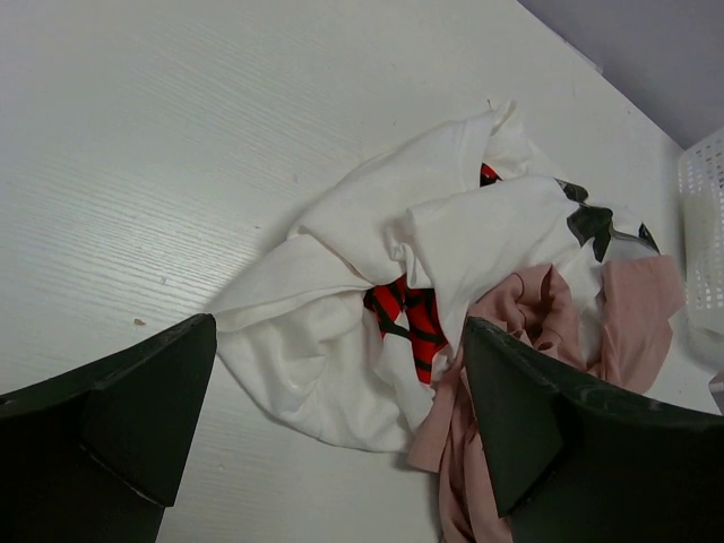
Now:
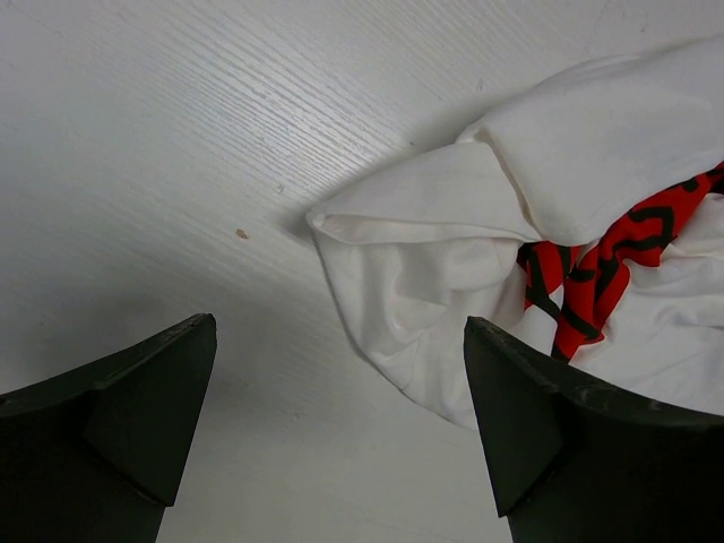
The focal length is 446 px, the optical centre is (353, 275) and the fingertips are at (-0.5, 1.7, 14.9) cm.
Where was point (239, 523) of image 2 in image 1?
out of view
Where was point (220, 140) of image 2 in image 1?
[106, 255]
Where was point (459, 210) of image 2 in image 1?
[304, 281]
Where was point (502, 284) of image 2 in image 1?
[362, 325]
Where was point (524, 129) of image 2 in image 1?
[329, 217]
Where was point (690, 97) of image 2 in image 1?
[429, 169]
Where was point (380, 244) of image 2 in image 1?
[257, 325]
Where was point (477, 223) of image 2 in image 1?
[320, 287]
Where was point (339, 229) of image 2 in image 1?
[223, 324]
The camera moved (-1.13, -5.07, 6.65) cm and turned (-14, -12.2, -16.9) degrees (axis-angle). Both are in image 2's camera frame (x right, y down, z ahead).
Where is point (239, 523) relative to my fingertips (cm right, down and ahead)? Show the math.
Same point in image 1: out of view, so can't triangulate
Depth by eye ≈ 25.0 cm
Right of the camera = (x − centre x) × depth ÷ focal length = (239 − 353) × 25.0 ÷ 446 = -6.4 cm
Down from the camera = (y − centre y) × depth ÷ focal length = (523 − 275) × 25.0 ÷ 446 = 13.9 cm
Offset = (right, down, depth) − fingertips = (-6.4, 13.9, 25.0) − (-0.5, 1.7, 14.9) = (-5.9, 12.2, 10.1) cm
Is that point where the fingertips would close? no
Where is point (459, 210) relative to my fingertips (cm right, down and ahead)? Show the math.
Same point in image 1: (304, 281)
Lens distortion: small
Corrected for the turn = (304, 281) rotated by (14, 12.2, 16.9) degrees = (415, 171)
Shift in x = 415 − 459 = -44 px
Pixels from centre = 415 − 353 = 62 px
Depth = (focal length × move right − pixels from centre × move ahead) ÷ shift = (446 × (-1.13) − 62 × 6.65) ÷ (-44) = (-503.98 − 412.3) ÷ (-44) = -916.28 ÷ (-44) = 20.8 cm
Right of the camera = (x − centre x) × depth ÷ focal length = (459 − 353) × 20.8 ÷ 446 = 4.9 cm
Down from the camera = (y − centre y) × depth ÷ focal length = (210 − 275) × 20.8 ÷ 446 = -3.0 cm
Offset = (right, down, depth) − fingertips = (4.9, -3.0, 20.8) − (-0.5, 1.7, 14.9) = (5.4, -4.7, 5.9) cm
Is that point where the fingertips would close? no
